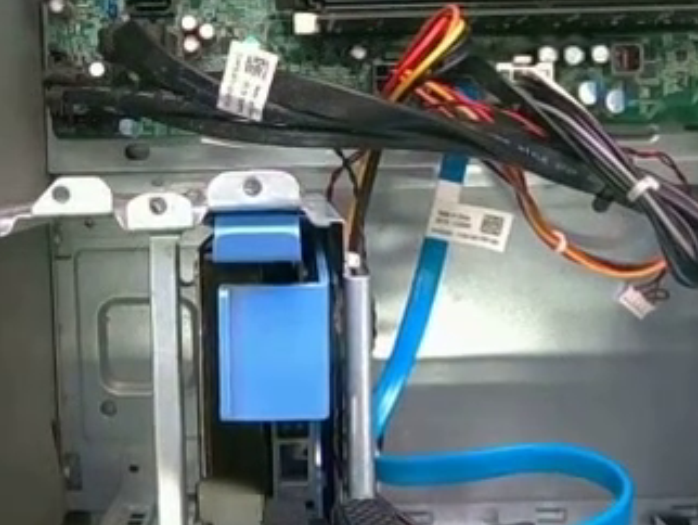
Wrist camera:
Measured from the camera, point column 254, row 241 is 0.158 m away.
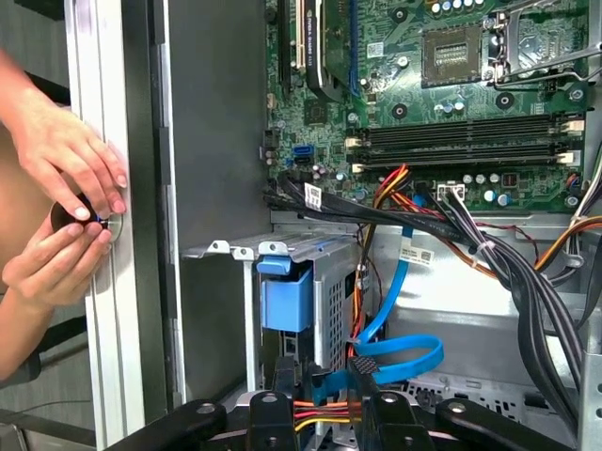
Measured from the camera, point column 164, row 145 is 0.205 m away.
